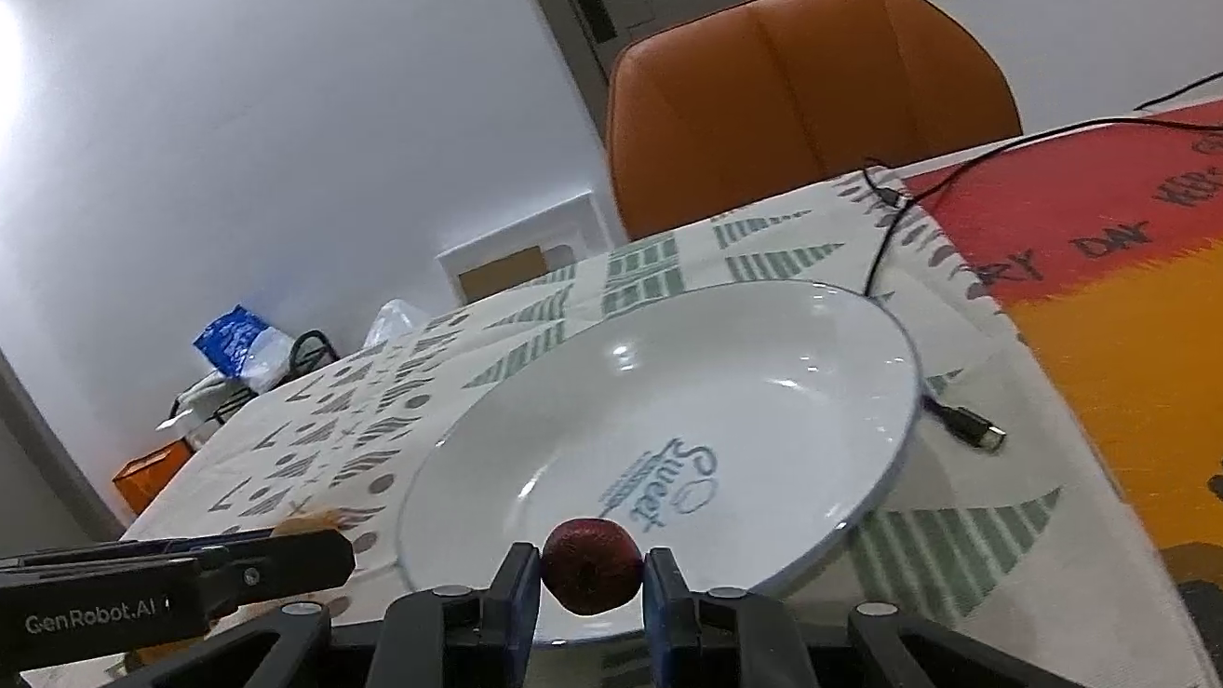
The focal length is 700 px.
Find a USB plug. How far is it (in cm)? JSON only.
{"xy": [973, 428], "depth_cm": 21.9}
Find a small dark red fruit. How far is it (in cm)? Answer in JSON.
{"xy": [593, 565], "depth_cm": 13.0}
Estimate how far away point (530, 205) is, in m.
1.741
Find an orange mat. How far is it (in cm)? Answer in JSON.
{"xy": [1135, 358], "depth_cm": 21.6}
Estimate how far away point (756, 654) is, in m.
0.081
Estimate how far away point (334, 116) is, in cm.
165.7
